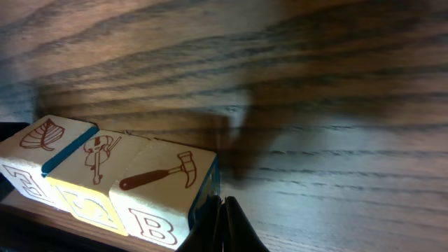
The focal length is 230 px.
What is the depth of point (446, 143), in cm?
6.2
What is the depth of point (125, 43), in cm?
7.6
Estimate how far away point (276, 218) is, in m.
0.106
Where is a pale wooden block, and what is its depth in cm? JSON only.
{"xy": [36, 149], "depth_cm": 9.2}
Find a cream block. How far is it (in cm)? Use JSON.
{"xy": [82, 178], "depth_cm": 8.3}
